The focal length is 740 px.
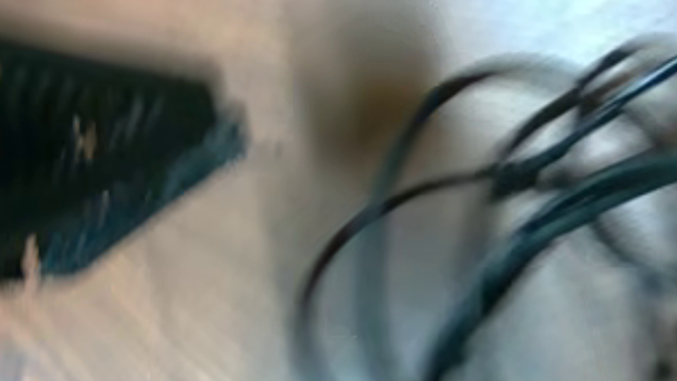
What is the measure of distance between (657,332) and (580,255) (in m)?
0.029

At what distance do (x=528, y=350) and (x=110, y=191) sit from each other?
0.119 metres

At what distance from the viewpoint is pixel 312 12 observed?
0.281 m

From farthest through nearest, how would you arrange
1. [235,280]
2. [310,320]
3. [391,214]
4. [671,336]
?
[235,280] > [310,320] > [391,214] > [671,336]

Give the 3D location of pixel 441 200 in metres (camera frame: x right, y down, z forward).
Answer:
(0.033, 0.003, 0.231)

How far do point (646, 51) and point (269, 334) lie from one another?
18.3cm

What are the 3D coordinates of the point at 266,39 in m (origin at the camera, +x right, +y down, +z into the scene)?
(-0.027, -0.059, 0.302)

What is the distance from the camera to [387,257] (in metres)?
0.248

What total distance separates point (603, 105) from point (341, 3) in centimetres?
11.3

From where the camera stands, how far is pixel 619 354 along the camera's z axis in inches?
7.19

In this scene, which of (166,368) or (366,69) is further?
(166,368)

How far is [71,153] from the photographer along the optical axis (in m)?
0.183

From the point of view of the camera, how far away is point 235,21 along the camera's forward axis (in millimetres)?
319

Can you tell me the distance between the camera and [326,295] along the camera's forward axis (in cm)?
27.2

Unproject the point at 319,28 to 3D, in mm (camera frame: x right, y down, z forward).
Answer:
(-6, -59, 277)

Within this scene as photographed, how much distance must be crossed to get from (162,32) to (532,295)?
0.771ft

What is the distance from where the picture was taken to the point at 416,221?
23.8 cm

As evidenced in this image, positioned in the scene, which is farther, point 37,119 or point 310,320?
point 310,320

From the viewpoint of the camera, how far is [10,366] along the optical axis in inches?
20.32

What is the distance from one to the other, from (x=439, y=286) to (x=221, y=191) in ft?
0.422

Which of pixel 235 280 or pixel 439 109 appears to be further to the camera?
pixel 235 280

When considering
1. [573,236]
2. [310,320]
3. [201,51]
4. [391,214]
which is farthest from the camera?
[201,51]

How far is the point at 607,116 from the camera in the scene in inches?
7.40
